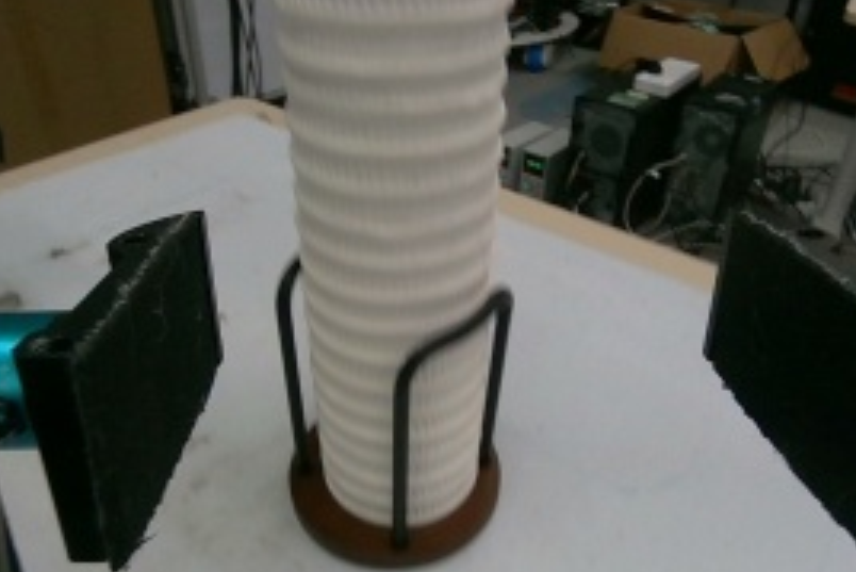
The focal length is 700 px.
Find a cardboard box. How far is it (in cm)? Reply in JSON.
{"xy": [736, 43], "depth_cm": 231.2}
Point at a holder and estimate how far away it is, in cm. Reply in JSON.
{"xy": [372, 544], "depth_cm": 31.6}
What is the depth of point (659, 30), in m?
2.498
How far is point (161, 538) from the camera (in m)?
0.331
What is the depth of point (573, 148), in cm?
175.8
